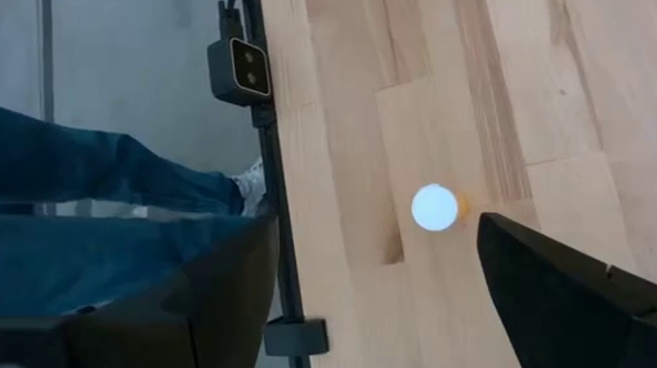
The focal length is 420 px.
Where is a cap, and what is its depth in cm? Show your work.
Position in the image: (434, 207)
Edge pixels: (411, 207), (460, 207)
Size in the image = 460 - 411 = 49 px
Real size ≈ 2.7 cm
Depth = focal length × real size / size in the image = 420 × 2.7 / 49 = 23.1 cm
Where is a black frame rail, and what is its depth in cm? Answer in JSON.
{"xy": [260, 129], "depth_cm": 37.0}
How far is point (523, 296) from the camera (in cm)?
8.3
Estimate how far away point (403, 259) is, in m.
0.304
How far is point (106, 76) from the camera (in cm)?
167.5
